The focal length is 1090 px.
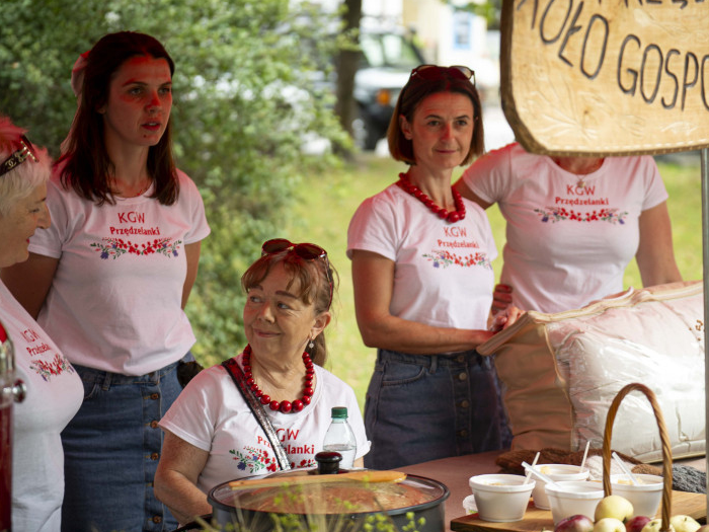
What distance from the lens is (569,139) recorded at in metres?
1.55

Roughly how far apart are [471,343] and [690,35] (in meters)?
1.37

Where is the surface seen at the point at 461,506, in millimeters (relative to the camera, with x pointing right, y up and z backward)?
(235, -528, -2387)

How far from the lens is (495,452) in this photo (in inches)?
117

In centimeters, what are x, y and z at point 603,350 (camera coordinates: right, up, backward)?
(59, -20, -257)

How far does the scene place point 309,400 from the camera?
8.05 feet

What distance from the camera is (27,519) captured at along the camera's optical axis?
2257mm

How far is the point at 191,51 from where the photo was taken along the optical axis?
6.39m

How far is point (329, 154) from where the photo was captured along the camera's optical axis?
7.05 meters

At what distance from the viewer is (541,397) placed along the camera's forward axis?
2646 mm

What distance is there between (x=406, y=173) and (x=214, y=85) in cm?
359

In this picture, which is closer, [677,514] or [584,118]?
[584,118]

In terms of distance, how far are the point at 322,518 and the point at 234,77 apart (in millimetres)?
5256

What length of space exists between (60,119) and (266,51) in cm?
128

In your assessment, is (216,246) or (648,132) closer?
(648,132)

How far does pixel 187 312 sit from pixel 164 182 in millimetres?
3400

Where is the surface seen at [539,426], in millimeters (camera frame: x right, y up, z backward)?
(451, -391, -2642)

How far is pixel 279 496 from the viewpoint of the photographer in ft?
5.75

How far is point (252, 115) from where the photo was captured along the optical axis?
6610 millimetres

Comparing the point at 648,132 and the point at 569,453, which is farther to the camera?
the point at 569,453

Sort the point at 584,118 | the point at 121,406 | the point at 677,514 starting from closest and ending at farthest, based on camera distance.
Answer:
the point at 584,118, the point at 677,514, the point at 121,406

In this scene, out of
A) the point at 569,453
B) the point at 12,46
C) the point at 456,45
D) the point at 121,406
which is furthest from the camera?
the point at 456,45

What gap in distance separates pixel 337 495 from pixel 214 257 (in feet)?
15.8
